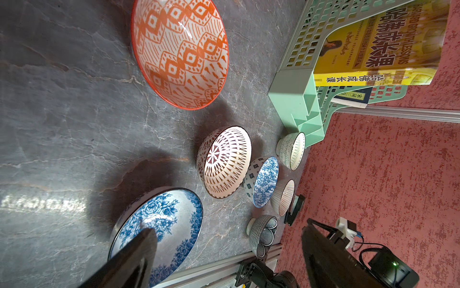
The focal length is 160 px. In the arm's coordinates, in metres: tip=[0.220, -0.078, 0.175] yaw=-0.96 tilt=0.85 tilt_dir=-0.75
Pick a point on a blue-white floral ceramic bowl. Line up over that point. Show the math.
Blue-white floral ceramic bowl: pixel (168, 209)
Going straight down, the gripper lands at: (128, 157)
Gap right in the picture ≈ 0.036 m
Gap up in the picture ≈ -0.086 m
Picture right, in the arm's axes = (cos(yaw), sin(yaw)) = (cos(-0.96), sin(-0.96)) = (0.574, -0.819)
Picture up, in the arm's axes = (-sin(yaw), cos(yaw)) = (0.819, 0.574)
Move = gap right × picture right + gap up × picture up = 0.036 × (0.574, -0.819) + (-0.086) × (0.819, 0.574) = (-0.050, -0.079) m
New position = tip + move = (0.220, -0.078) + (-0.050, -0.079) = (0.170, -0.157) m
Length of the move = √((-0.050)² + (-0.079)²) = 0.093 m
Already lined up (within 0.02 m)? 0.093 ≥ 0.02, so no
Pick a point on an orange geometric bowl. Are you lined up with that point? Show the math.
Orange geometric bowl: pixel (178, 31)
Going straight down, the gripper lands at: (128, 157)
Gap right in the picture ≈ 0.077 m
Gap up in the picture ≈ 0.139 m
Picture right, in the arm's axes = (cos(yaw), sin(yaw)) = (cos(-0.96), sin(-0.96)) = (0.574, -0.819)
Picture up, in the arm's axes = (-sin(yaw), cos(yaw)) = (0.819, 0.574)
Move = gap right × picture right + gap up × picture up = 0.077 × (0.574, -0.819) + 0.139 × (0.819, 0.574) = (0.158, 0.017) m
New position = tip + move = (0.220, -0.078) + (0.158, 0.017) = (0.378, -0.061) m
Length of the move = √(0.158² + 0.017²) = 0.159 m
Lined up (within 0.02 m)? 0.159 ≥ 0.02, so no
